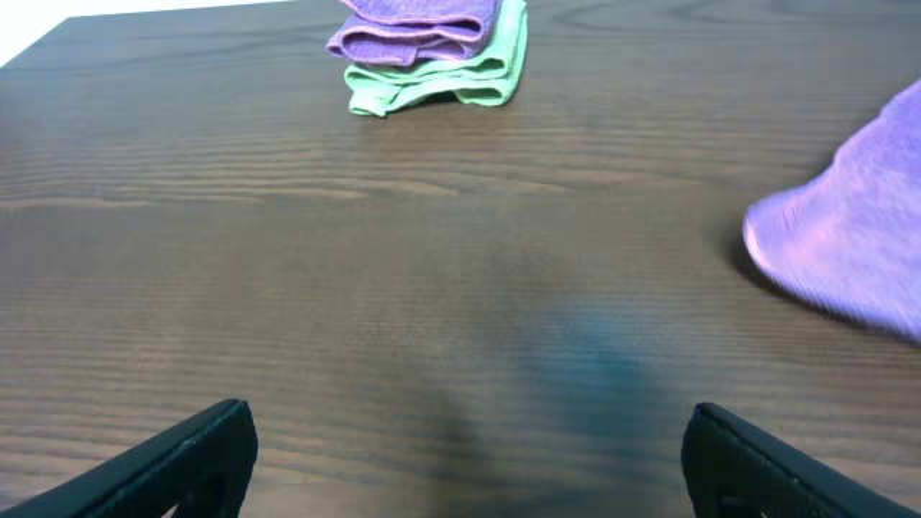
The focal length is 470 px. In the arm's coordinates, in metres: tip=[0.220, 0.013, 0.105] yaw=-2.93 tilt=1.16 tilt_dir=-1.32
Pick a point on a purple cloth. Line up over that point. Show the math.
Purple cloth: pixel (400, 30)
Spot straight below the gripper: below the picture
Gap right in the picture ≈ -0.053 m
Gap up in the picture ≈ 0.317 m
Picture right, in the arm's axes = (cos(yaw), sin(yaw)) = (cos(-2.93), sin(-2.93)) = (-0.978, -0.210)
Picture up, in the arm's axes = (-sin(yaw), cos(yaw)) = (0.210, -0.978)
Move = gap right × picture right + gap up × picture up = -0.053 × (-0.978, -0.210) + 0.317 × (0.210, -0.978) = (0.118, -0.299) m
Target = tip + move = (0.220, 0.013) + (0.118, -0.299) = (0.338, -0.286) m
Length of the move = √(0.118² + (-0.299)²) = 0.321 m
Lined up before moving (within 0.02 m)? 0.321 ≥ 0.02, so no
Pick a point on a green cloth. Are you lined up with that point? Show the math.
Green cloth: pixel (481, 78)
Spot straight below the gripper: below the picture
Gap right in the picture ≈ 0.005 m
Gap up in the picture ≈ 0.304 m
Picture right, in the arm's axes = (cos(yaw), sin(yaw)) = (cos(-2.93), sin(-2.93)) = (-0.978, -0.210)
Picture up, in the arm's axes = (-sin(yaw), cos(yaw)) = (0.210, -0.978)
Move = gap right × picture right + gap up × picture up = 0.005 × (-0.978, -0.210) + 0.304 × (0.210, -0.978) = (0.059, -0.298) m
Target = tip + move = (0.220, 0.013) + (0.059, -0.298) = (0.279, -0.285) m
Length of the move = √(0.059² + (-0.298)²) = 0.304 m
Lined up (within 0.02 m)? 0.304 ≥ 0.02, so no
